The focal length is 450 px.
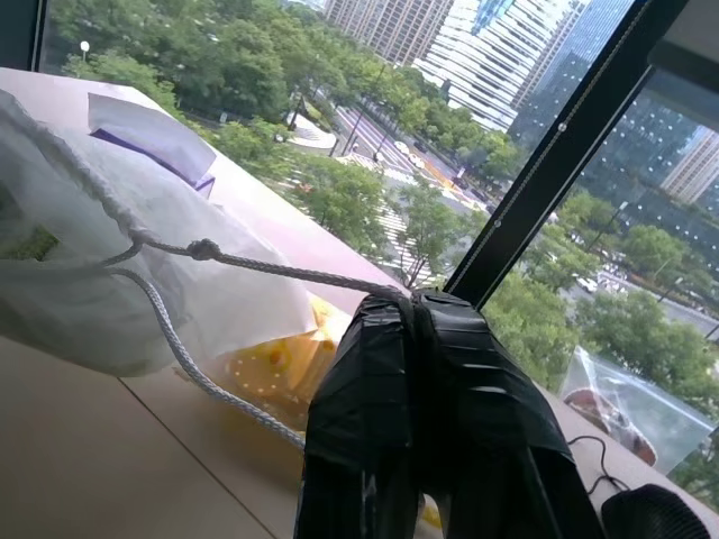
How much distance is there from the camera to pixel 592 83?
648mm

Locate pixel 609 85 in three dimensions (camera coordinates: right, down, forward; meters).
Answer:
(0.378, -0.266, 0.642)

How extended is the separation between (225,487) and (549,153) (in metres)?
0.67

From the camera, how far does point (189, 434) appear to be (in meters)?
0.29

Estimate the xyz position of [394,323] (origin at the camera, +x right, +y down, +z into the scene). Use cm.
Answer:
(0.7, 1.0, 7.6)

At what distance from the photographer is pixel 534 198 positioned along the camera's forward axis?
73.6cm

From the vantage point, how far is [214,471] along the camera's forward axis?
27.8cm

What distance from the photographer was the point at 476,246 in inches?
30.93

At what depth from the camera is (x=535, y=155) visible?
71.5 centimetres

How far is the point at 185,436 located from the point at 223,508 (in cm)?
5.4

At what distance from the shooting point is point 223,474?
0.914ft

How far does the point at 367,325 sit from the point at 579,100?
2.391 ft

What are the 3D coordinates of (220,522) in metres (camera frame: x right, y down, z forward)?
(-0.076, 0.148, 0.253)

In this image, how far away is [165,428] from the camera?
0.29m

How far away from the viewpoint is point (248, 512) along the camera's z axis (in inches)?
10.44
